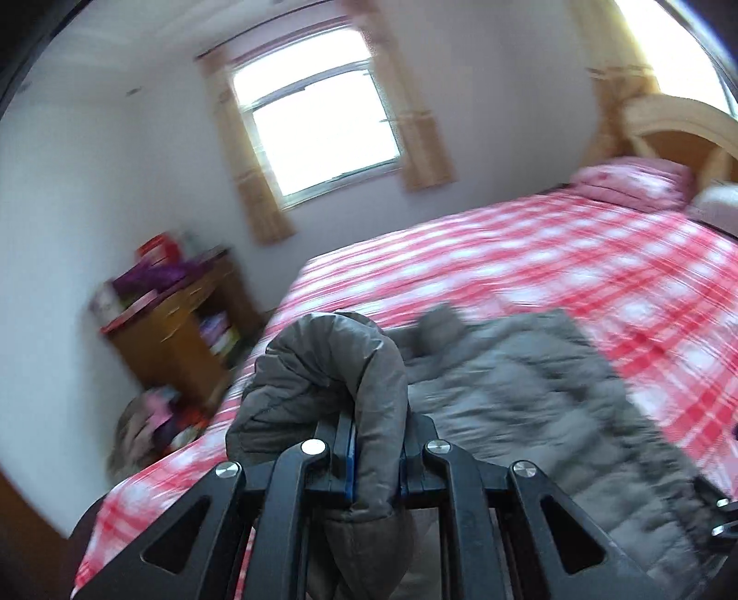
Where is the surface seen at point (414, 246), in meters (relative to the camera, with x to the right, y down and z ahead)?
(0.174, -0.289, 1.140)

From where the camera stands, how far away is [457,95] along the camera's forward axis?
1682mm

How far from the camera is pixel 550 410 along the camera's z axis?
0.281 metres

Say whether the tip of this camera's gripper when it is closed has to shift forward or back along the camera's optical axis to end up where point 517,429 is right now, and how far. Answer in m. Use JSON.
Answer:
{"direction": "forward", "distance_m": 0.155}

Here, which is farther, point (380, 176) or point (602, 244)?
point (380, 176)

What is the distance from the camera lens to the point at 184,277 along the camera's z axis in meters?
1.617

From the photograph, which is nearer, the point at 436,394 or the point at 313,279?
the point at 436,394

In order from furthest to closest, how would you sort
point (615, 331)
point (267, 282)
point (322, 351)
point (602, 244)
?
point (267, 282)
point (602, 244)
point (615, 331)
point (322, 351)

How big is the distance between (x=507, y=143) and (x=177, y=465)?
270.1cm

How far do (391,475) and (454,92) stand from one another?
8.259ft

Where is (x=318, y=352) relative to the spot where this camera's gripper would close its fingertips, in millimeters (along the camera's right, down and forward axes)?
(-20, -21, -26)

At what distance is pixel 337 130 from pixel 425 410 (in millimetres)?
2273

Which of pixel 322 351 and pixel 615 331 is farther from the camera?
pixel 615 331

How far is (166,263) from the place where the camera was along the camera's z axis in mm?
1805

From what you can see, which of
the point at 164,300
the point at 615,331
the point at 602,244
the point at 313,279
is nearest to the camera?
the point at 615,331

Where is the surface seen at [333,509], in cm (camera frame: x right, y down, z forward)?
(-1.1, 5.5, 6.8)

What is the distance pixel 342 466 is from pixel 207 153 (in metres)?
2.644

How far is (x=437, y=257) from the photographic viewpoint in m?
0.939

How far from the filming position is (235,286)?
226.4cm

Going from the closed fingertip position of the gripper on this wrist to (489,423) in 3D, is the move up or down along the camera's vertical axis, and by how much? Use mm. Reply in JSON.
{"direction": "down", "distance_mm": 96}

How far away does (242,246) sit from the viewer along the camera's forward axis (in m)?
2.211

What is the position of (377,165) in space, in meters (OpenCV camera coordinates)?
(0.048, -1.221, 2.060)

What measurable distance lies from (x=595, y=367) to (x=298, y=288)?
1.036m

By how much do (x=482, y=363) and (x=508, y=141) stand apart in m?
2.302

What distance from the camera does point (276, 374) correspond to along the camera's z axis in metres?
0.107

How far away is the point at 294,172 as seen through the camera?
2.067 metres

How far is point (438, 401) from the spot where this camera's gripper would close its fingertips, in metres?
0.279
